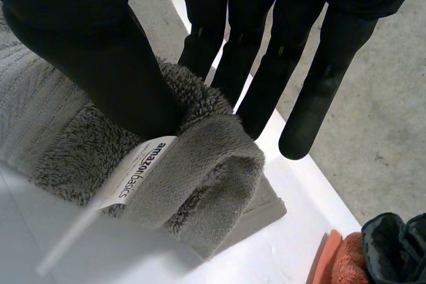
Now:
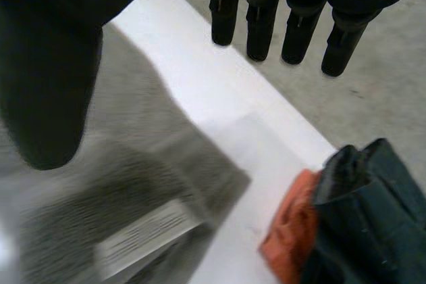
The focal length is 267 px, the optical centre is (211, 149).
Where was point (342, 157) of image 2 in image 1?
[387, 226]
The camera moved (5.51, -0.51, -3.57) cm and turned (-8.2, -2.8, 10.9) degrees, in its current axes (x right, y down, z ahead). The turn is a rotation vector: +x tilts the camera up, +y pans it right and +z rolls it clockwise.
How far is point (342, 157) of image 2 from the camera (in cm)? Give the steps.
In image 1: (387, 226)
Lens distortion: small
Corrected for the turn = (387, 226) rotated by (8.2, 2.8, -10.9) degrees = (410, 152)
Disparity in x = 410 - 342 = 68 px
Pixels from centre = 410 - 211 = 199 px
Depth = (focal length · move right - pixels from centre · move ahead) / disparity = (267 · 5.51 - 199 · (-3.57)) / 68 = (1471.17 - (-710.43)) / 68 = 2181.6 / 68 = 32.1 cm
